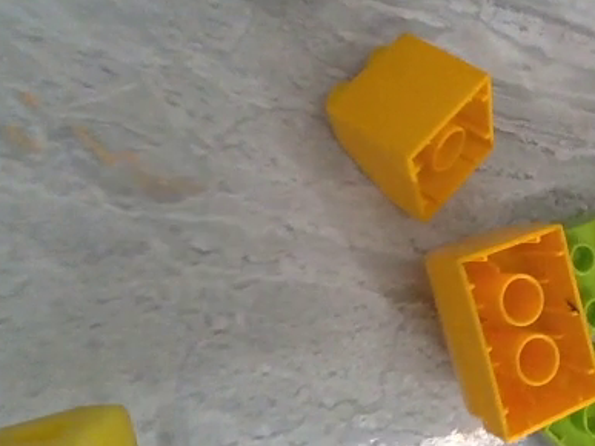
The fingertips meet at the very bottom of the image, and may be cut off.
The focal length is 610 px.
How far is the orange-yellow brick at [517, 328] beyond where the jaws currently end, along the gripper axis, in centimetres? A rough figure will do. Approx. 6 cm
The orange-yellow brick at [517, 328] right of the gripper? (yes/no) Yes
